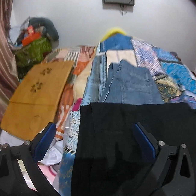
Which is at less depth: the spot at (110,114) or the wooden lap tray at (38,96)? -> When the spot at (110,114) and the wooden lap tray at (38,96) are compared by distance to the camera, the closer is the spot at (110,114).
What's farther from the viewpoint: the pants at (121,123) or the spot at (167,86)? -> Between the pants at (121,123) and the spot at (167,86), the more distant from the lens is the spot at (167,86).
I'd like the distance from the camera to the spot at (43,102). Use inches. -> The distance between the lens and the spot at (43,102) is 13.4 in.
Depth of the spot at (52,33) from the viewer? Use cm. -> The spot at (52,33) is at a depth of 95.4 cm.
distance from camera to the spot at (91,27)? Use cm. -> In camera coordinates, the spot at (91,27) has a depth of 100.8 cm.
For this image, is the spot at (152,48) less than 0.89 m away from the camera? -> yes
